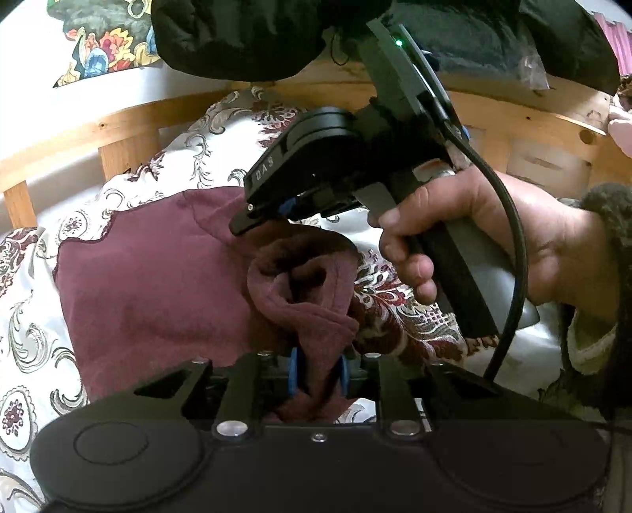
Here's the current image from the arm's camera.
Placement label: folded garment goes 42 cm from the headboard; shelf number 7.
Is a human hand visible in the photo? Yes, a human hand is visible on the right side.
Which is further off, the point at <450, 250> or the point at <164, 210>? The point at <164, 210>
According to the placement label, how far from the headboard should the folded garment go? 42 cm
Hey, which is nearer the camera, the point at <170, 214> or the point at <111, 447>? The point at <111, 447>
whats closer to the camera the wooden bed rail seen at <118, 130> or the maroon garment seen at <157, 284> The maroon garment
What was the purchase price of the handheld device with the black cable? The photo does not show what the device cost, so its price cannot be determined.
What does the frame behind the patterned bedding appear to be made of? It appears to be wood.
What distance is the point at <521, 354> from the camera at, in mm? 193 millimetres
